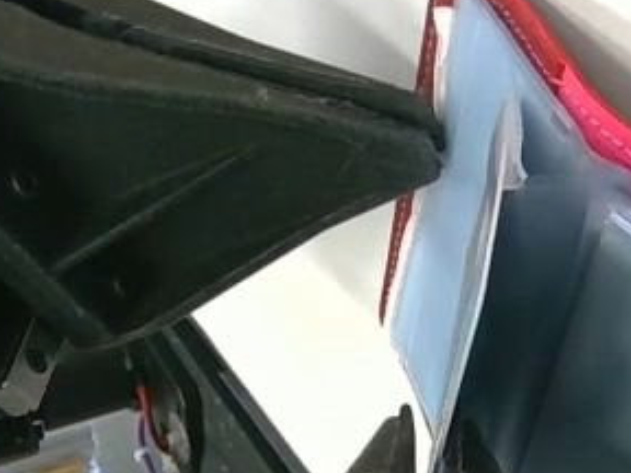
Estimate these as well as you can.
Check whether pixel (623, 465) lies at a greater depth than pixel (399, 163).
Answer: nope
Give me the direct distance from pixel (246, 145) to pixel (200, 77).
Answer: 1.5 cm
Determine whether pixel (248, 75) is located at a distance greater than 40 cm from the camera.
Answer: nope
